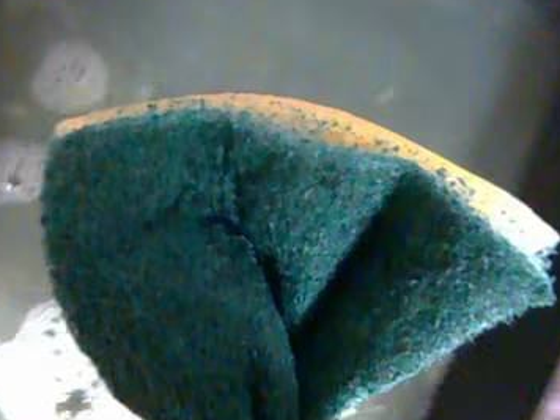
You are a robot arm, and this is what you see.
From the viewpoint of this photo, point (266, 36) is 13.7 centimetres away.
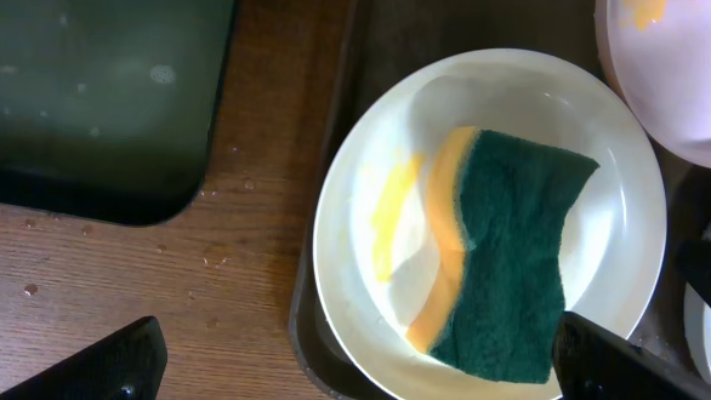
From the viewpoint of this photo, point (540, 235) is 18.2 centimetres away.
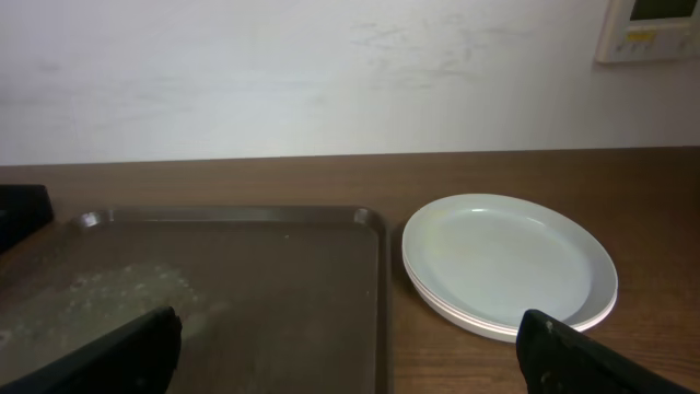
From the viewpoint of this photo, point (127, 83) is 58.2 centimetres away.
